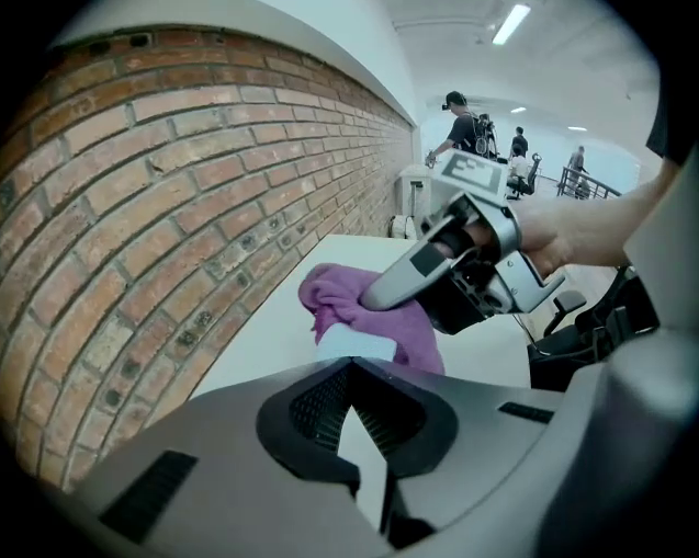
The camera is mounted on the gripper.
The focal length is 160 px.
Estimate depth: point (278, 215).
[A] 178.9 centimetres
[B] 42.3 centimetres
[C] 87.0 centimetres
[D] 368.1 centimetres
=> [B] 42.3 centimetres
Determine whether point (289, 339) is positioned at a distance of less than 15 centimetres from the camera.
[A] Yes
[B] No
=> [B] No
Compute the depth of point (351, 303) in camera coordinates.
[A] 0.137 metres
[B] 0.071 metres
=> [A] 0.137 metres
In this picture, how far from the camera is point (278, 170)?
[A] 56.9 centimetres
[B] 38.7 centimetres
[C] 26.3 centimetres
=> [B] 38.7 centimetres
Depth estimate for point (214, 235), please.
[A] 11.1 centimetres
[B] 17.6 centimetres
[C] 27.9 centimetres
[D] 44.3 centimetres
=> [C] 27.9 centimetres
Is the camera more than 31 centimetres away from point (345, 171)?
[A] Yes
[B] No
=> [A] Yes
